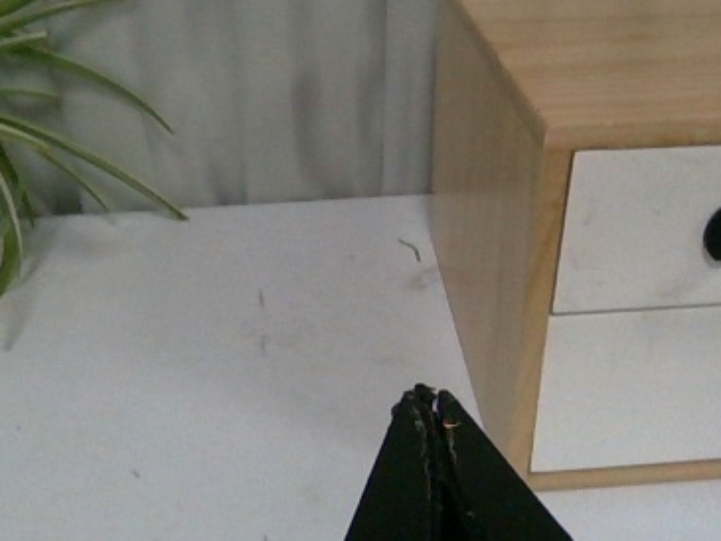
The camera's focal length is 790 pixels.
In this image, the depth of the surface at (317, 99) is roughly 24.0 inches.
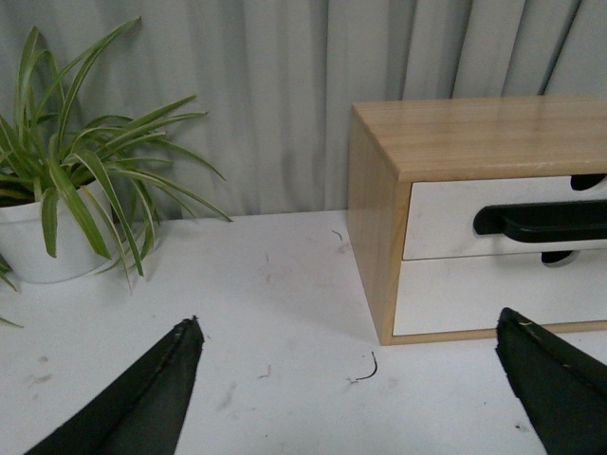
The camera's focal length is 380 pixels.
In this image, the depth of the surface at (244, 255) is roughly 22.4 inches.
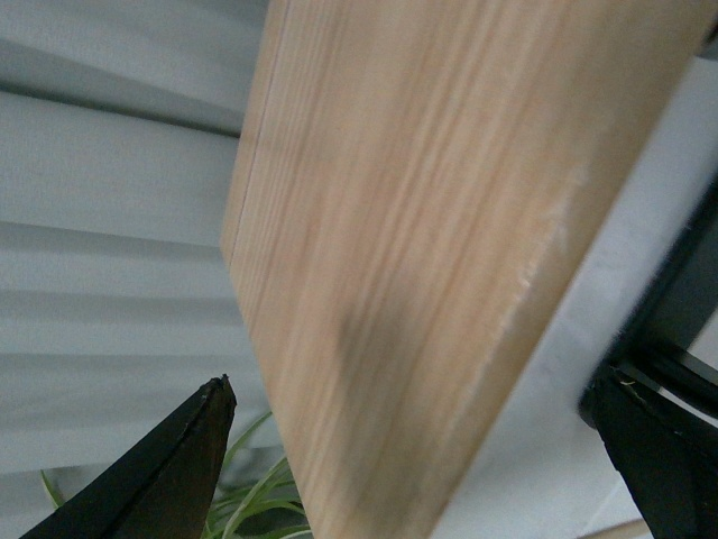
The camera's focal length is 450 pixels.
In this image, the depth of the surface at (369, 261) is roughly 4.9 inches.
